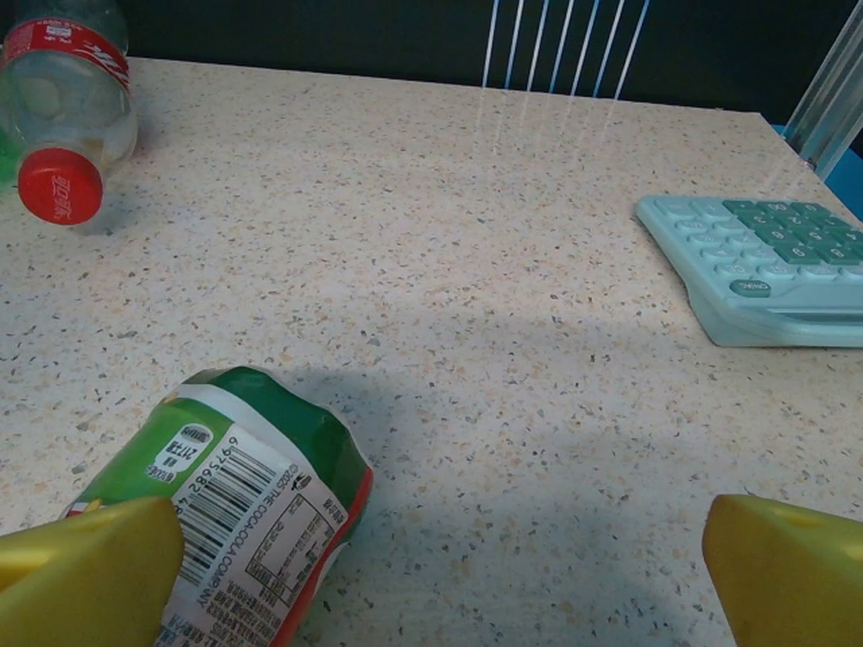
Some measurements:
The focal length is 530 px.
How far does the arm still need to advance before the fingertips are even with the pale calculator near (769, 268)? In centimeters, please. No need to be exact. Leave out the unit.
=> 16
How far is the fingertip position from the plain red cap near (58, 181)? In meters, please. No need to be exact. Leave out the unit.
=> 0.22
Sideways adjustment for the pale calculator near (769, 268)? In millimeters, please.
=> 154 to the right
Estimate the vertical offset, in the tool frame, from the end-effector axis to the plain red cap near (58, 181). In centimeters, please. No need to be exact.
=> 3 up
